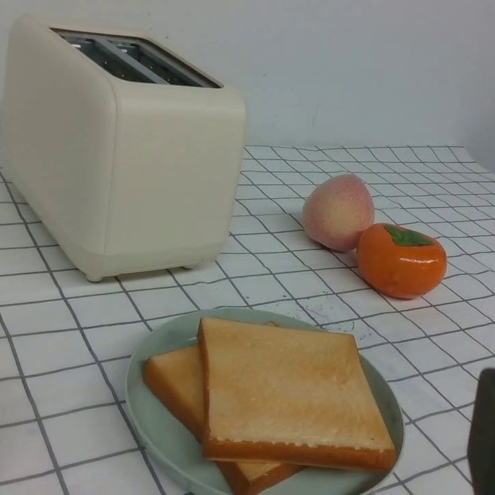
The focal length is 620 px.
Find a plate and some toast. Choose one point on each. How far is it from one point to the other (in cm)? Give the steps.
Plate: pixel (170, 444), depth ≈ 36.7 cm
Toast: pixel (292, 411), depth ≈ 37.6 cm
Offset across the image ≈ 7.4 cm
Depth offset = 37.6 - 36.7 = 0.9 cm
Total distance = sqrt(offset across the image^2 + depth offset^2) = sqrt(7.4^2 + 0.9^2) = 7.5 cm
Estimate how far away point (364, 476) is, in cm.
38.1
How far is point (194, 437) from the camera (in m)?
0.377
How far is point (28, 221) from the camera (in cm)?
56.1
